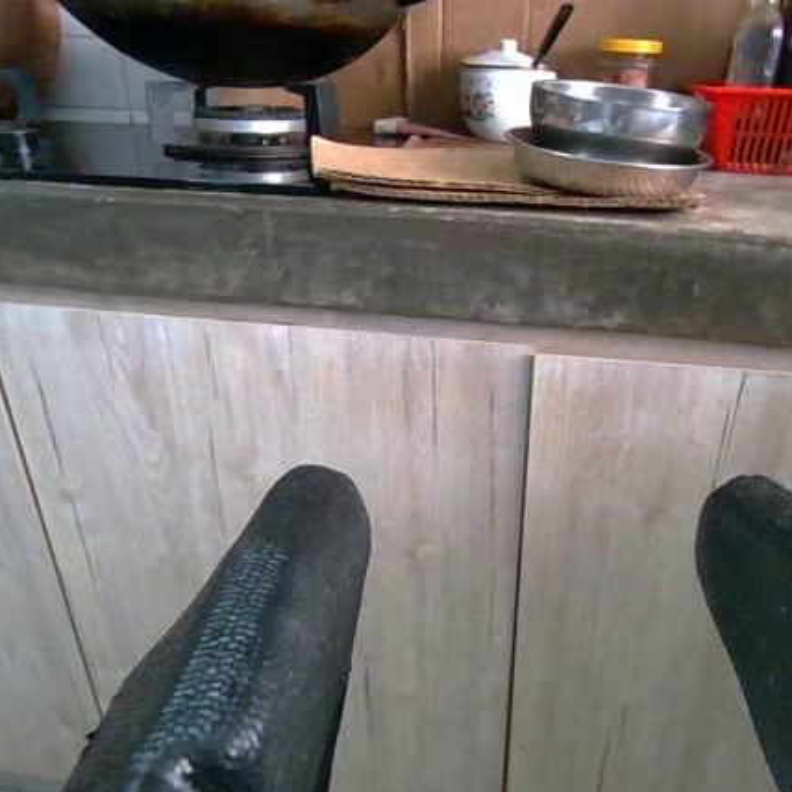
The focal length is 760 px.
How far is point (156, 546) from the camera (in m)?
0.70
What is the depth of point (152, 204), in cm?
54.3
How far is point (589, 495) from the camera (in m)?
0.59
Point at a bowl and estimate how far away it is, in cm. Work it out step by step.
Location: (607, 121)
Edge pixels: (531, 112), (704, 133)
Size in the image = √((704 − 531)² + (133 − 112)²) = 174 px
Actual size ≈ 13.1 cm
Distance = focal length × actual size ÷ size in the image = 760 × 13.1 ÷ 174 = 57.2 cm
